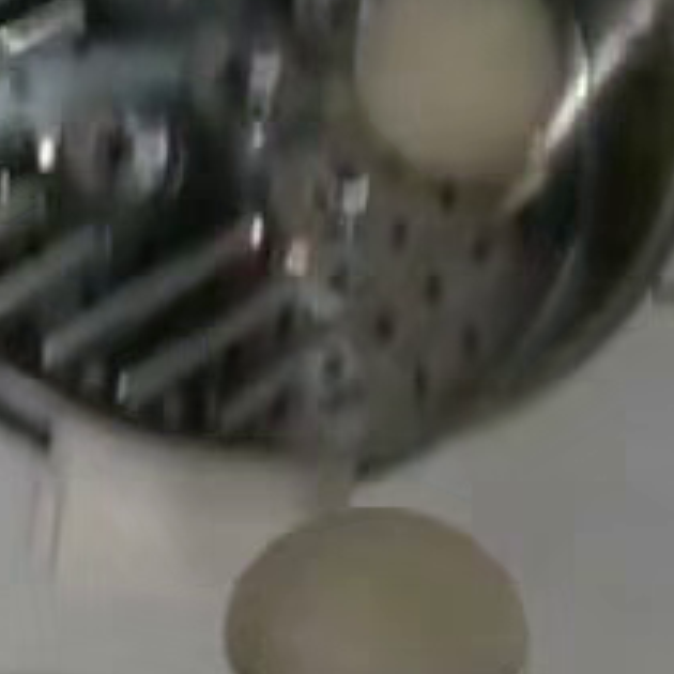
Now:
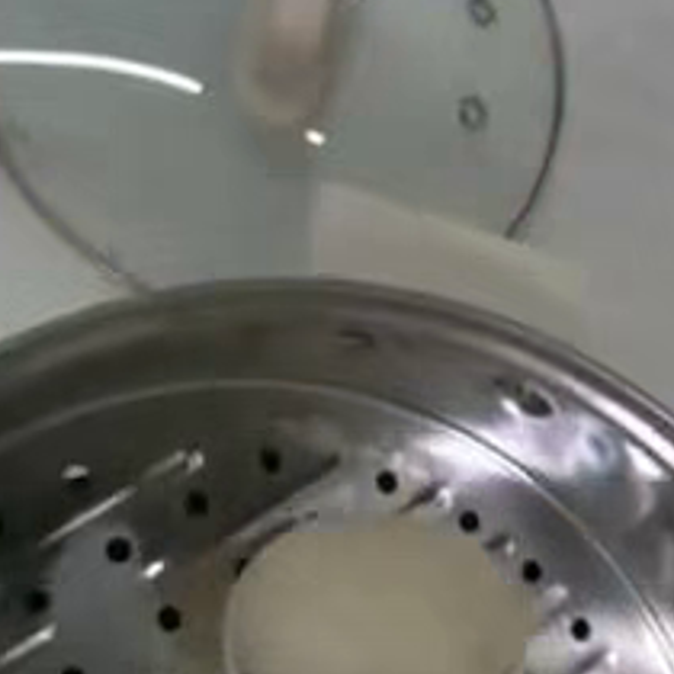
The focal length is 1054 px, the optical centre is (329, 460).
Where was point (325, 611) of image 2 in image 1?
moved
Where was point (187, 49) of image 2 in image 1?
out of view
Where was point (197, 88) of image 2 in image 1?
out of view
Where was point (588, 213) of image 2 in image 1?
out of view
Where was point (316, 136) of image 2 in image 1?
out of view
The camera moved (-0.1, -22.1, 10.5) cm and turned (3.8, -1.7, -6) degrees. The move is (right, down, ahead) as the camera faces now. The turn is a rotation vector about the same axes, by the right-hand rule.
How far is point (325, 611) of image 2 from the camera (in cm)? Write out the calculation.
In image 1: it moved, so can't triangulate
Estimated depth ≈ 22.9 cm
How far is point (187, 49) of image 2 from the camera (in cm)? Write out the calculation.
In image 1: out of view, so can't triangulate
Estimated depth ≈ 47.0 cm
